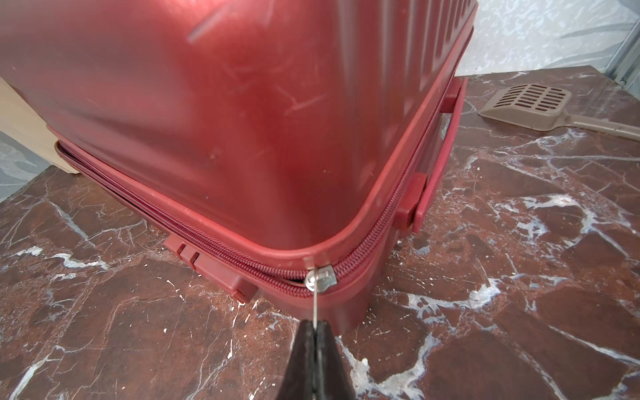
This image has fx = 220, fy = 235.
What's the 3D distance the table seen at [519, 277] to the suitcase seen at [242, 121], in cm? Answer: Just about 28.0 cm.
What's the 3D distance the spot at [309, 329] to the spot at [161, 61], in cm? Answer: Just about 8.8 cm.
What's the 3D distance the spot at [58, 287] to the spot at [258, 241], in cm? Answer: Just about 38.7 cm.
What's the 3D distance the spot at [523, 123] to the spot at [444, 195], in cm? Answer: Just about 19.3 cm.
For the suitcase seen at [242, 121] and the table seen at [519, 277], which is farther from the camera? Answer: The table is farther.
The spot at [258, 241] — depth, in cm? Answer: Roughly 8.6 cm.
